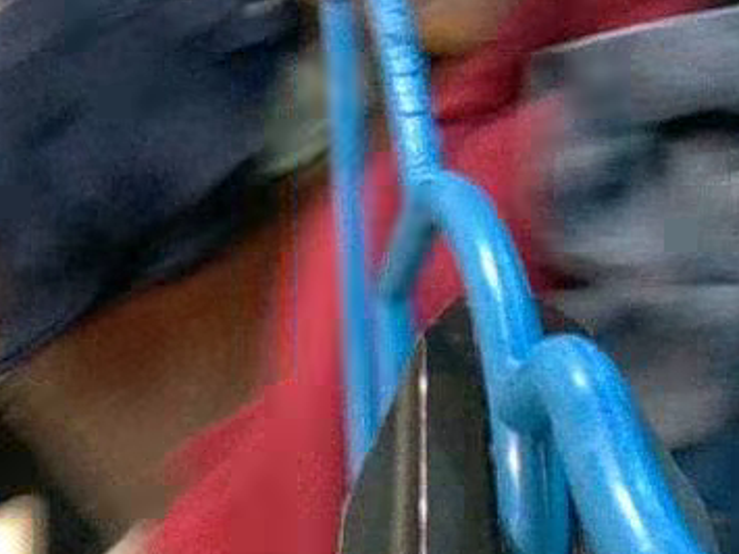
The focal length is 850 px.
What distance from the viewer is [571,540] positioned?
68mm

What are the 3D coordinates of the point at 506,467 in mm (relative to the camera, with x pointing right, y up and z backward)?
(12, -16, -72)

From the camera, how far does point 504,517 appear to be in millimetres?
71

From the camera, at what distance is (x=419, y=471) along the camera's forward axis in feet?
0.240

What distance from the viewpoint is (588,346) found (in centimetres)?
6.7

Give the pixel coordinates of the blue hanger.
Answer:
(392, 136)

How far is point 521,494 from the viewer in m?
0.070

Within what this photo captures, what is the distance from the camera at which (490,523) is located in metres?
0.070

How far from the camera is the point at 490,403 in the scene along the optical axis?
0.077 meters

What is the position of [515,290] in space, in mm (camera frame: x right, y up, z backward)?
(14, -1, -81)

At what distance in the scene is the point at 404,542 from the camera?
0.227 feet
